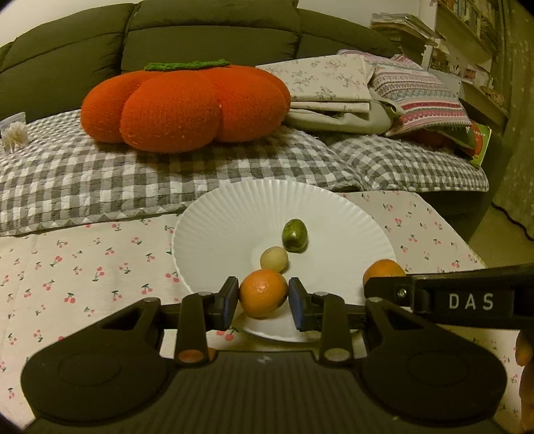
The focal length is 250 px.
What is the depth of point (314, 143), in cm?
42.9
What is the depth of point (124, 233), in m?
0.256
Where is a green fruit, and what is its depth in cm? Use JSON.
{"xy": [295, 232], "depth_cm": 25.3}
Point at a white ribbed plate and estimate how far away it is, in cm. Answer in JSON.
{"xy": [221, 237], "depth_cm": 24.7}
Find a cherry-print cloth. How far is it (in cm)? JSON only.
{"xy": [63, 279], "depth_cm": 19.3}
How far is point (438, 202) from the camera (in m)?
0.499
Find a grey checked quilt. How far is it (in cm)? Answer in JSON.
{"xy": [65, 180], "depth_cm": 24.8}
